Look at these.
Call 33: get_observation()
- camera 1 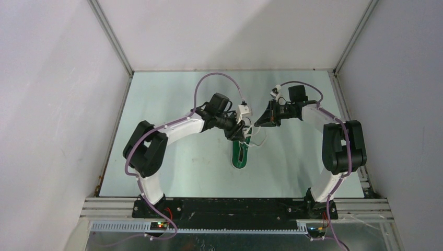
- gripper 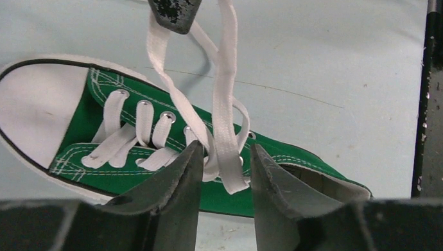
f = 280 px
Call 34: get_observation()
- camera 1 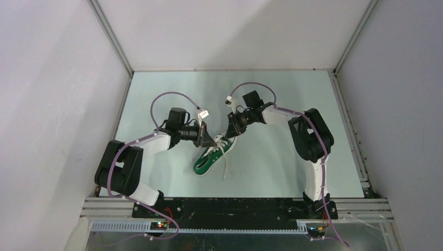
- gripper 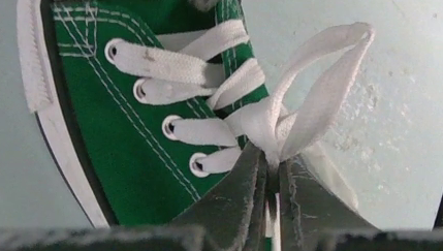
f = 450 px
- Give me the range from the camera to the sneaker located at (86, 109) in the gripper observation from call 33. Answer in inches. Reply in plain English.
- The distance from the camera to the sneaker located at (86, 109) in the gripper observation from call 33 comes out to 6.9 in.
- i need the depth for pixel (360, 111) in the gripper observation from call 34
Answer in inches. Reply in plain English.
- The camera sees pixel (360, 111) in the gripper observation from call 34 at a depth of 11.1 in.
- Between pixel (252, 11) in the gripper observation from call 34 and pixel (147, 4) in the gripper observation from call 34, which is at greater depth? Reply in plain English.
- Of pixel (252, 11) in the gripper observation from call 34 and pixel (147, 4) in the gripper observation from call 34, the one farther from the camera is pixel (252, 11) in the gripper observation from call 34.
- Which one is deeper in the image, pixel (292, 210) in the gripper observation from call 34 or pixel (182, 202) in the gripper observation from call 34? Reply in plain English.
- In terms of distance to the camera, between pixel (182, 202) in the gripper observation from call 34 and pixel (292, 210) in the gripper observation from call 34 the larger belongs to pixel (182, 202) in the gripper observation from call 34.
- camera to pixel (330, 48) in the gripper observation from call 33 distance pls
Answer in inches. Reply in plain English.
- In camera coordinates, pixel (330, 48) in the gripper observation from call 33 has a depth of 10.6 in.
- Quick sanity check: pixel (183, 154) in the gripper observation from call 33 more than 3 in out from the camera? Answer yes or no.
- yes
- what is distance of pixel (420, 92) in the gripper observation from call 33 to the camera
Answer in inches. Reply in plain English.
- The camera is separated from pixel (420, 92) in the gripper observation from call 33 by 11.5 in.
